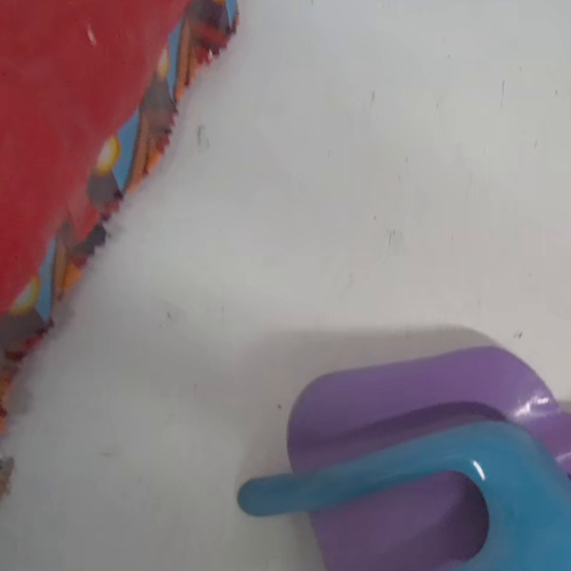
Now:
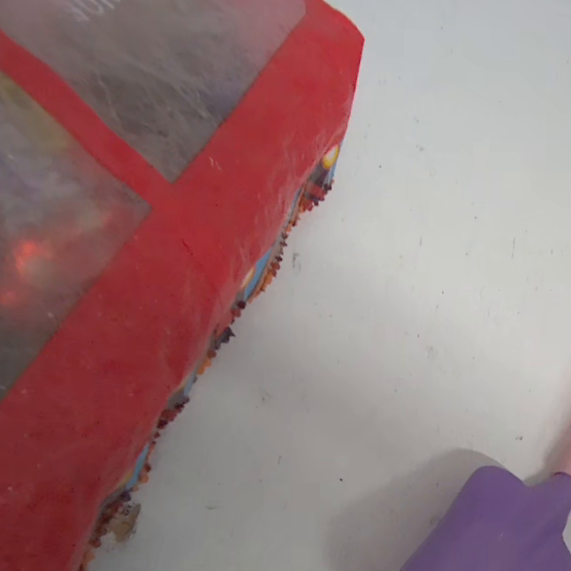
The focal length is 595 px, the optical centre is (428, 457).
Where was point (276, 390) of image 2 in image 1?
[188, 303]
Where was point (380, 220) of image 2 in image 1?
[321, 75]
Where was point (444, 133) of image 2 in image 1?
out of view
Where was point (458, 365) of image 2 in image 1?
[433, 250]
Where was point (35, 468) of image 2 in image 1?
out of view
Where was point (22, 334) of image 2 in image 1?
out of view
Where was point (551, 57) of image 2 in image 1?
out of view
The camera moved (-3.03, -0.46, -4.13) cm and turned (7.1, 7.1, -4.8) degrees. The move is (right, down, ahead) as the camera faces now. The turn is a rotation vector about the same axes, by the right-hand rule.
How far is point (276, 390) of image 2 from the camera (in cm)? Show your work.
Match in image 1: (188, 303)
Lens distortion: small, but non-square pixels can throw off triangulation
Estimated depth ≈ 19.2 cm
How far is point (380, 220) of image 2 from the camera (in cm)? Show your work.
Match in image 1: (321, 75)
Lens distortion: small, but non-square pixels can throw off triangulation
Estimated depth ≈ 23.8 cm
